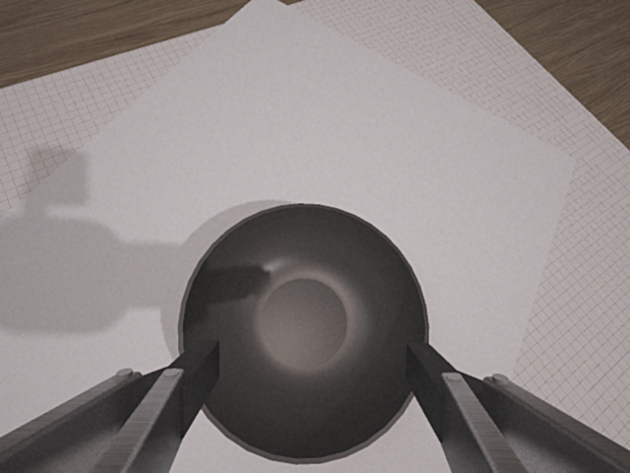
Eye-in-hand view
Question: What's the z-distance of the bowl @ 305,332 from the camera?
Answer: 24.5 cm

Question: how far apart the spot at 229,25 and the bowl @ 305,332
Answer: 35.1 cm

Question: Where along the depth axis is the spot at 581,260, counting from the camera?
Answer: 30.2 cm

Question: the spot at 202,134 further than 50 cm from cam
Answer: no

